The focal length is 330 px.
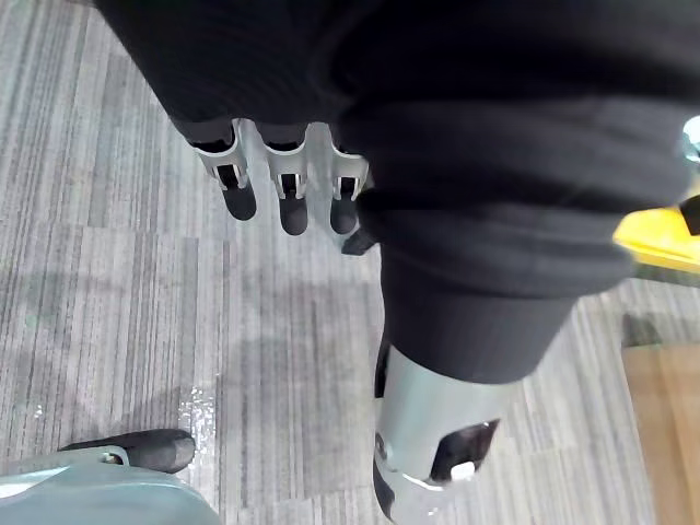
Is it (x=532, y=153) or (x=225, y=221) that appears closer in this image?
(x=532, y=153)

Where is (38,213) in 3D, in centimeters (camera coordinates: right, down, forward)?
(-51.3, -10.0, 54.9)

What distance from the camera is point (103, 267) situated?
55.7 centimetres

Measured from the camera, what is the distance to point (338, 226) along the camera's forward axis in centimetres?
17.1

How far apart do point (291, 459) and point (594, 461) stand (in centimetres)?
74.8

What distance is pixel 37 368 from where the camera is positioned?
50.0 cm

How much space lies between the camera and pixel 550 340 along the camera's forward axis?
6.0 centimetres

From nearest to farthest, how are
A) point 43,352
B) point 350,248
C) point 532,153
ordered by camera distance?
1. point 532,153
2. point 43,352
3. point 350,248

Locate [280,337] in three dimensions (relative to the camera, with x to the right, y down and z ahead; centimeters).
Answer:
(-13.2, 11.7, 61.4)

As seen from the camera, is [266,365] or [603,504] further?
[603,504]

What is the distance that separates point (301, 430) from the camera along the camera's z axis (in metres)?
0.59

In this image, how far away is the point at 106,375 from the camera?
52.5cm

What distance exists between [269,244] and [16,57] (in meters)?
0.55

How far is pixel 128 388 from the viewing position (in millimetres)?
529

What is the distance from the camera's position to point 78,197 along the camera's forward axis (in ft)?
1.88

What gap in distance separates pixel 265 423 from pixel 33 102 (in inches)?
27.53

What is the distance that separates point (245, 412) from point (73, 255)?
384 millimetres

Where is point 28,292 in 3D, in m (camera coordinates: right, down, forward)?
(-0.498, 0.028, 0.517)

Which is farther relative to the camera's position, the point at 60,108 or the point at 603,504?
the point at 603,504

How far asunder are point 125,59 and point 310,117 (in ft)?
2.69

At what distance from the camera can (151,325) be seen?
0.56m

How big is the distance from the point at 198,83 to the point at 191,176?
651 millimetres

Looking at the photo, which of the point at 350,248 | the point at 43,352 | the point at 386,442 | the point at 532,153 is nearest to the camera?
the point at 532,153
